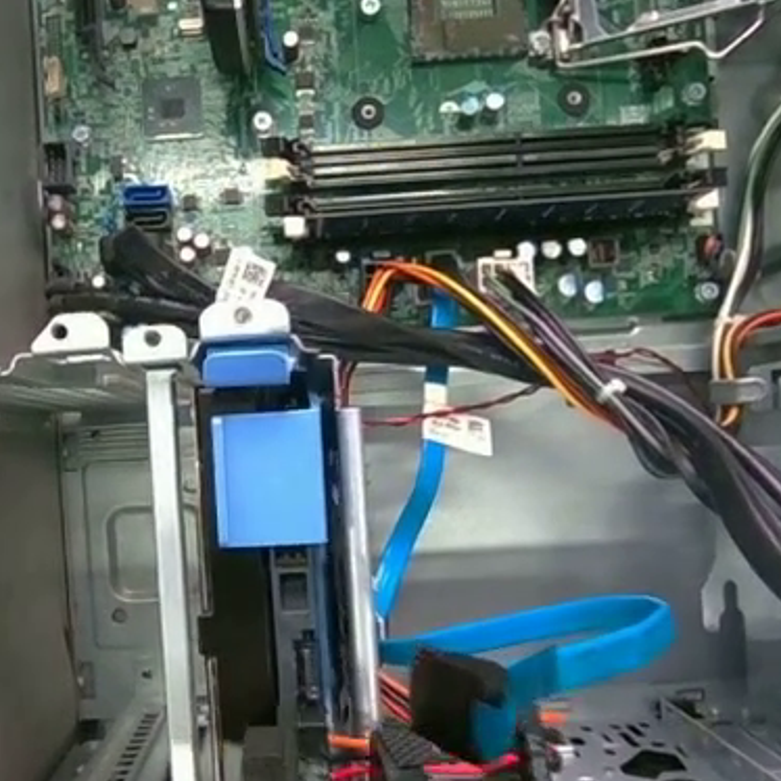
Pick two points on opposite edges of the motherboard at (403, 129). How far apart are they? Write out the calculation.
Real size ≈ 23.8 cm
Edges: (44, 129), (711, 129)
Size in pixels = 711 − 44 = 667 px
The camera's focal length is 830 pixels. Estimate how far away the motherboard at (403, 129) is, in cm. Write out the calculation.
Distance = focal length × real size / size in pixels = 830 × 23.8 / 667 = 29.6 cm
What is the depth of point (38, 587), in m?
0.27
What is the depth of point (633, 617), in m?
0.19
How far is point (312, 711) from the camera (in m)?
0.17
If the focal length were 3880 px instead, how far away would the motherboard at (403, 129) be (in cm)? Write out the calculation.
Distance = focal length × real size / size in pixels = 3880 × 23.8 / 667 = 138.4 cm
